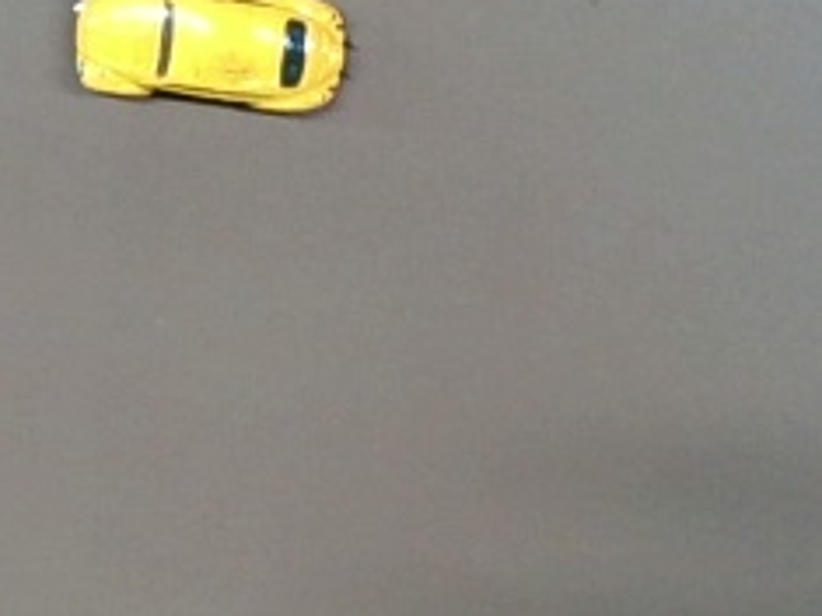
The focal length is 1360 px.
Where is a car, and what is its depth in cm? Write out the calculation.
Pixel: (211, 47)
Edge pixels: (76, 28), (347, 59)
Apparent size = sqrt((347 - 76)^2 + (59 - 28)^2) = 273 px
True size: about 10.7 cm
Distance from the camera = focal length * true size / apparent size = 1360 * 10.7 / 273 = 53.3 cm
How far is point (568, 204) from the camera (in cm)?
55.9
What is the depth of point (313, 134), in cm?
55.9
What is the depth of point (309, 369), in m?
0.576
